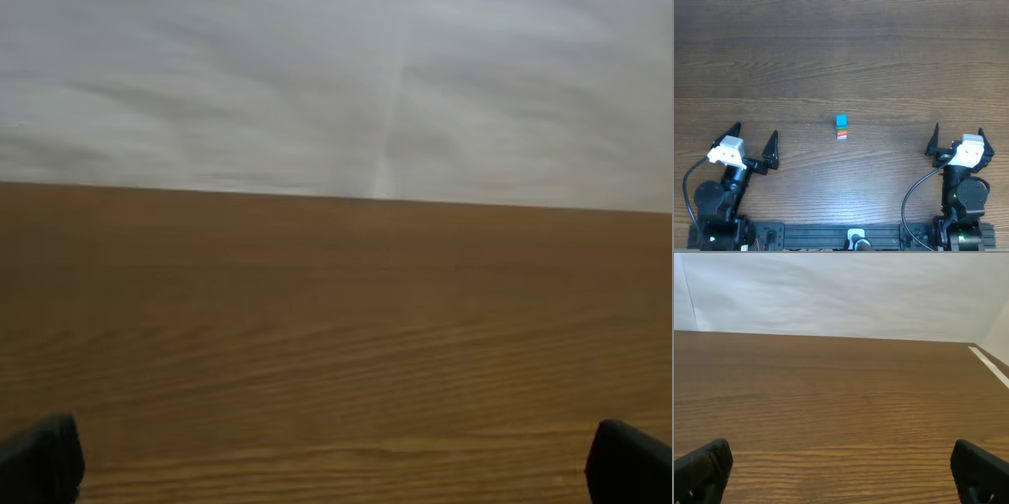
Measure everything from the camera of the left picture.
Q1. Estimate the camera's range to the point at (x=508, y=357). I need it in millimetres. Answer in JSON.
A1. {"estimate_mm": 437}

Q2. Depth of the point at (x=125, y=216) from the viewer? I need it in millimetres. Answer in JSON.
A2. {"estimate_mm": 540}

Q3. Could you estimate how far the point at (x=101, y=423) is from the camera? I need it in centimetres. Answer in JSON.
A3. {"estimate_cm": 31.2}

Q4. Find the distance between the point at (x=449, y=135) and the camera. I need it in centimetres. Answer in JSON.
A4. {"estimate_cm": 67.4}

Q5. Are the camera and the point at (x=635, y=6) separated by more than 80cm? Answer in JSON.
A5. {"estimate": false}

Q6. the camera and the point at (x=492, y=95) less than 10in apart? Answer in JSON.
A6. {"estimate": false}

